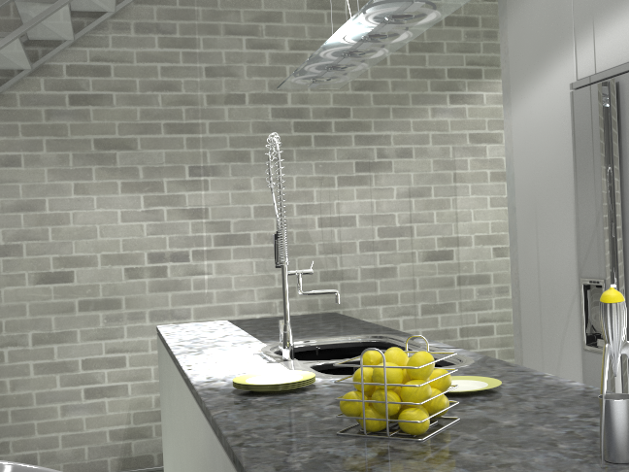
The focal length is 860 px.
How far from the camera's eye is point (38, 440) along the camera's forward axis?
5.15 m

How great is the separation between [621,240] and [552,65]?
105cm

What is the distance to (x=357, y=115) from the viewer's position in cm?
562

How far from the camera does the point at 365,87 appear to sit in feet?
18.5

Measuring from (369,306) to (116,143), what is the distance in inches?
74.2

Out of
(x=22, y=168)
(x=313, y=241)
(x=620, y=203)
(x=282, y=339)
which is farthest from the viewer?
(x=313, y=241)

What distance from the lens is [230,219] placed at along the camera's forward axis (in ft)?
17.8

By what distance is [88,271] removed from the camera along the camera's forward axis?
17.1 ft

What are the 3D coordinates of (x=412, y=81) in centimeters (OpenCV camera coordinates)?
(65, -103, 571)

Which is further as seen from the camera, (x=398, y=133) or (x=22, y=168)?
(x=398, y=133)

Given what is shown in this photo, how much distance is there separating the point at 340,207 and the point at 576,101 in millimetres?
2056

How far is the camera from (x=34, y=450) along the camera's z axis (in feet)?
16.9

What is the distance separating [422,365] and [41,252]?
13.1ft

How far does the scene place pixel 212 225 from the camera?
212 inches

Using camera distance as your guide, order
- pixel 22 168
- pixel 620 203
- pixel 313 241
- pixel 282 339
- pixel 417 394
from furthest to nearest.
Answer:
1. pixel 313 241
2. pixel 22 168
3. pixel 620 203
4. pixel 282 339
5. pixel 417 394

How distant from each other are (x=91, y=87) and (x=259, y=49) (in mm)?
1053

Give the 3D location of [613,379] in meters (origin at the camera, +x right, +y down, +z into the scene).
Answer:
(1.28, 0.61, 3.60)

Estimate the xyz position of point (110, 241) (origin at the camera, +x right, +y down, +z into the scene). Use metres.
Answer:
(-1.22, 0.03, 5.25)

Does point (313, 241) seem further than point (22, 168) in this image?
Yes

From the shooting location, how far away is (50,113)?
519 centimetres

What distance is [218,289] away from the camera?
540 cm

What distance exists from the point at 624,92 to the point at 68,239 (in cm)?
328
